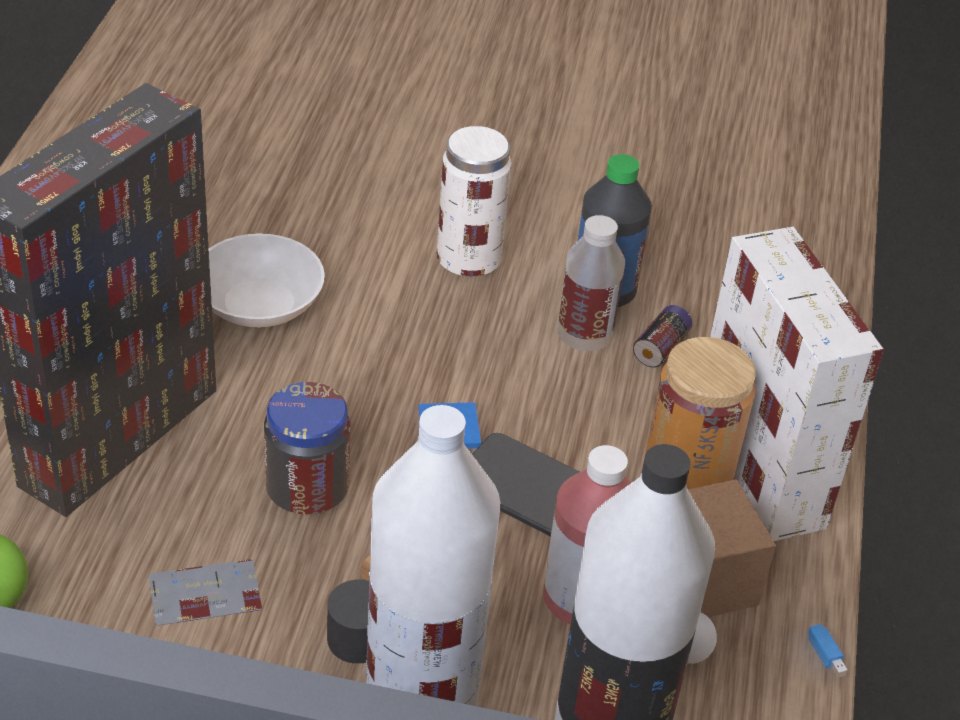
In terms of distance to the camera, between the card at (204, 592) and the bottle at (432, 565) the larger belongs to the card.
The camera is separated from the plug at (827, 649) by 136 centimetres.
The range from the camera to the jar at (307, 448) is 139 centimetres.
The point at (823, 505) appears at a camera distance of 145 centimetres.
The distance between the camera and the point at (784, 523) comes out to 144 centimetres.
In camera coordinates, the point at (797, 500) has a depth of 143 centimetres.
